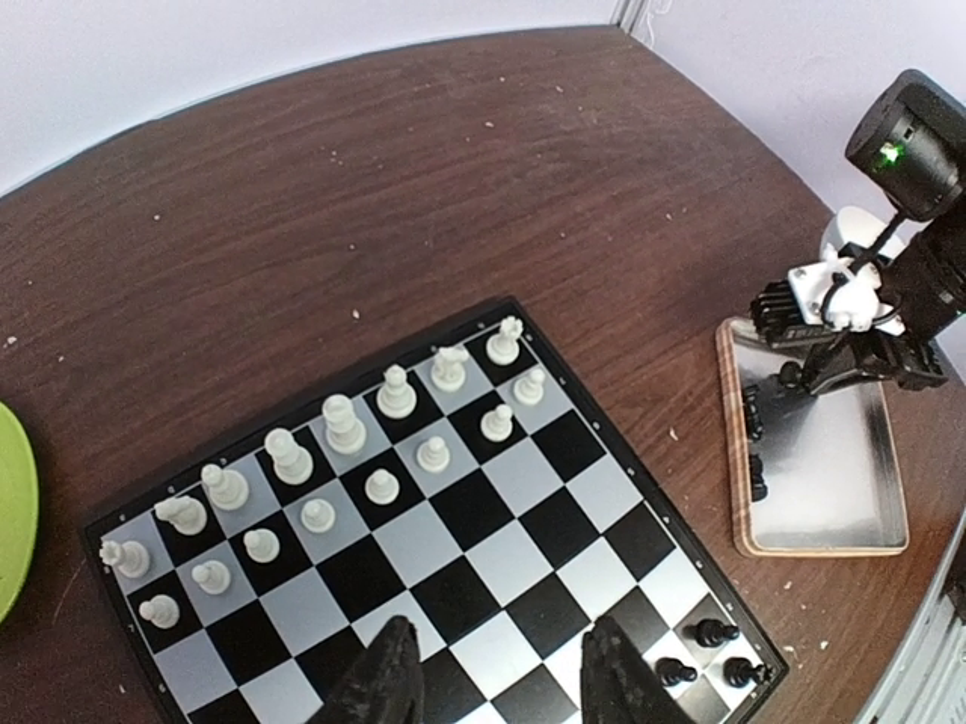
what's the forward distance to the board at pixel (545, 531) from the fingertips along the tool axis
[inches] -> 5.0 inches
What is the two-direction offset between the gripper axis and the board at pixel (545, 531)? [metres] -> 0.022 metres right; 0.082 metres down
